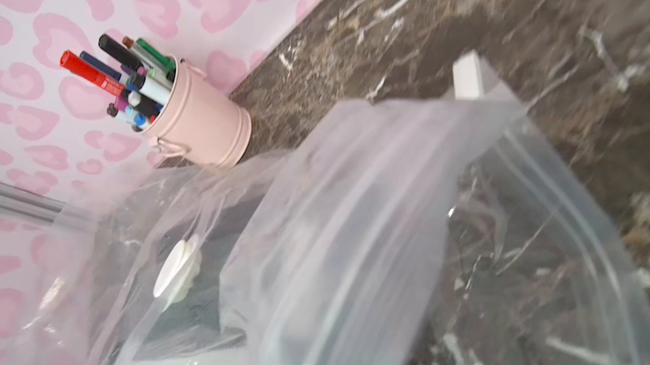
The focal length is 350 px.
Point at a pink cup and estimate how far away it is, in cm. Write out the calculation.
Location: (201, 128)
Opposite edges: (166, 104), (246, 146)
Size in pixels = sqrt((246 - 166)**2 + (146 - 104)**2) = 90 px
True size ~ 10.7 cm
Distance from the camera = focal length * true size / size in pixels = 350 * 10.7 / 90 = 41.6 cm
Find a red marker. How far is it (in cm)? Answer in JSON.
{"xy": [71, 62], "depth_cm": 33.5}
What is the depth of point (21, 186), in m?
0.597
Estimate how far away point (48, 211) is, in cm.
62.7
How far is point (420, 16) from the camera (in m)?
0.338
